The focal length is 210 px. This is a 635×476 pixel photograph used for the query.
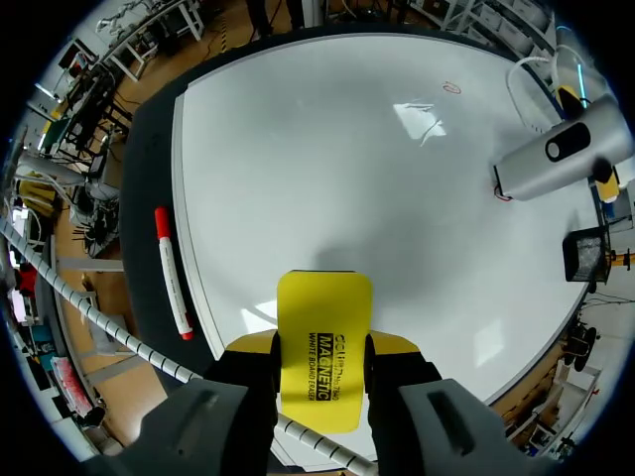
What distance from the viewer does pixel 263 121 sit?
192 mm

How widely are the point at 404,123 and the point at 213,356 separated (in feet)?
1.05

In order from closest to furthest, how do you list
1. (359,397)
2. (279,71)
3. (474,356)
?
1. (359,397)
2. (474,356)
3. (279,71)

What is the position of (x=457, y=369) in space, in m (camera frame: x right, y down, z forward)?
(0.145, 0.135, 0.158)

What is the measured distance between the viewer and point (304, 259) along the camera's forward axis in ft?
0.58

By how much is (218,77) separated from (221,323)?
326 mm

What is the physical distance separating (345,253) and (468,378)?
20.7 cm

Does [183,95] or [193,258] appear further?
[183,95]

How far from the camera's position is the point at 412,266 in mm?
172

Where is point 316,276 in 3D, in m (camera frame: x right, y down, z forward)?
(-0.003, 0.016, 0.098)

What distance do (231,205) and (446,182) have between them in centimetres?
21.3

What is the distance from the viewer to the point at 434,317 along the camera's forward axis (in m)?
0.17

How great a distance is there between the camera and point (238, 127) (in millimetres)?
192

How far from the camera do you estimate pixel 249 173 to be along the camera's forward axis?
0.19m

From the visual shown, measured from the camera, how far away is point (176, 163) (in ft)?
0.63

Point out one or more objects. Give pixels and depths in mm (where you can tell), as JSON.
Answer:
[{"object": "marker", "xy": [170, 272], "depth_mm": 175}, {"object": "yellow eraser", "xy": [322, 307], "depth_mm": 95}, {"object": "probe", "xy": [561, 160]}]

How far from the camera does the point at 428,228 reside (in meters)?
0.17

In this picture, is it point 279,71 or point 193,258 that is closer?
point 193,258
